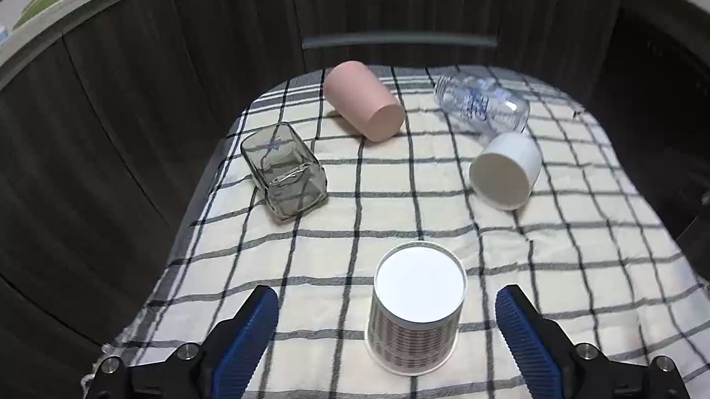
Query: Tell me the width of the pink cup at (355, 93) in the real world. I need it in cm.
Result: 6.4 cm
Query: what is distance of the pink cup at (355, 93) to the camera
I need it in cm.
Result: 36.3 cm
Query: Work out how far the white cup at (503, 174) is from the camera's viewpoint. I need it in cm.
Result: 28.7 cm
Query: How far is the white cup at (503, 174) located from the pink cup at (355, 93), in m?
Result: 0.203 m
